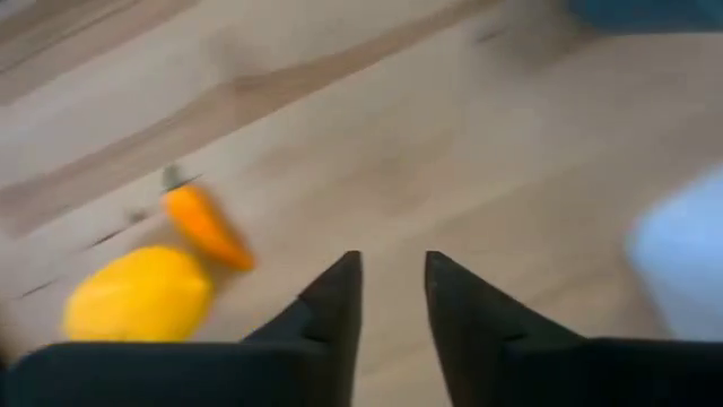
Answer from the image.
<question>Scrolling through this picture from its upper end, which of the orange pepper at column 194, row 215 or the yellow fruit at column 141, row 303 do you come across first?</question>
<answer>the orange pepper</answer>
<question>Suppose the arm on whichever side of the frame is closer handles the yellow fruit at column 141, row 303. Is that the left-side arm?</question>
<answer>yes</answer>
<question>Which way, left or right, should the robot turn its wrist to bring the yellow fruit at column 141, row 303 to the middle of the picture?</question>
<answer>left</answer>
